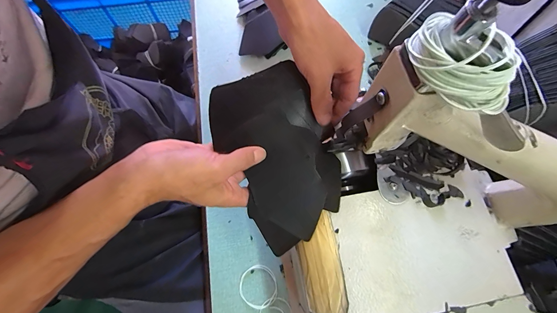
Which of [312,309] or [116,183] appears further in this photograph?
[312,309]

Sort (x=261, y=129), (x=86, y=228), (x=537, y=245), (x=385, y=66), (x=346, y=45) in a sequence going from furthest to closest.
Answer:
(x=537, y=245)
(x=261, y=129)
(x=346, y=45)
(x=86, y=228)
(x=385, y=66)

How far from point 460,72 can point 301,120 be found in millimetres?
175

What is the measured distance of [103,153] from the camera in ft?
0.98

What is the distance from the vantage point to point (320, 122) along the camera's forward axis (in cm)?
30.3

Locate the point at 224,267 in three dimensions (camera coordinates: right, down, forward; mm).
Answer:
(-85, 173, 414)

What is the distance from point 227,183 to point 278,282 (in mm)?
221

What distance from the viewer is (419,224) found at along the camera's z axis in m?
0.30

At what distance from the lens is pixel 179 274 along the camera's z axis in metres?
0.43

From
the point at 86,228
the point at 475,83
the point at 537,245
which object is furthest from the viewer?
the point at 537,245

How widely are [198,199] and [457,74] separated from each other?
0.22 meters

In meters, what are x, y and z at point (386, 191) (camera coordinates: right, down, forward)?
(0.125, 0.041, 0.306)

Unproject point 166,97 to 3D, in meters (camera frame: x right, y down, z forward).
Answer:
(-0.205, -0.108, 0.484)

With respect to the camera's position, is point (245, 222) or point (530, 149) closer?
point (530, 149)

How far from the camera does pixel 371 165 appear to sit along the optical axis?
0.32 metres

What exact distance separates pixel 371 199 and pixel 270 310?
23.6cm

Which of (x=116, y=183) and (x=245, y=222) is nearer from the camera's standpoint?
(x=116, y=183)

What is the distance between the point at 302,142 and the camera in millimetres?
298

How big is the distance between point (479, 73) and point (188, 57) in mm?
1133

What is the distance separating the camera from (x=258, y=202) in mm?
290

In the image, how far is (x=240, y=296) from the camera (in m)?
0.40

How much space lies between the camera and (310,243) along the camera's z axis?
0.952 feet

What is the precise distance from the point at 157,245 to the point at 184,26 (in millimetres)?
996
